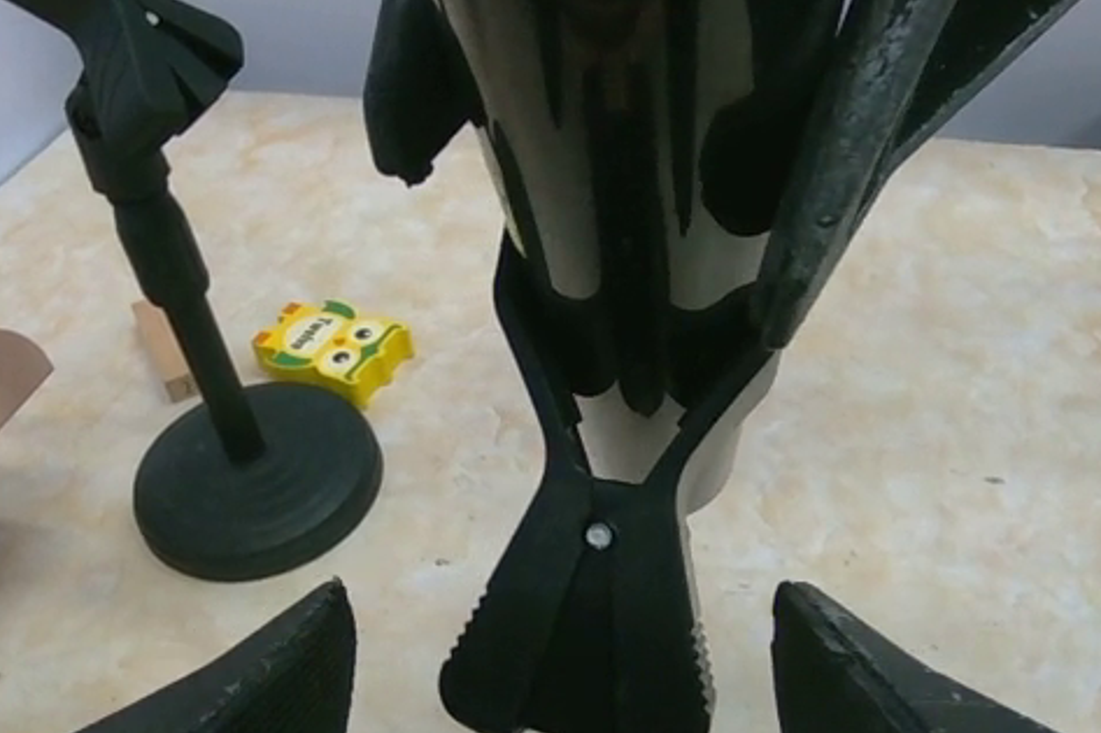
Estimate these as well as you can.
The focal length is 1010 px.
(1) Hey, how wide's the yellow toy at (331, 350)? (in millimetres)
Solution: Roughly 66 mm.
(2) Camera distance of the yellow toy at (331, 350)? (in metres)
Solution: Looks like 0.490 m.
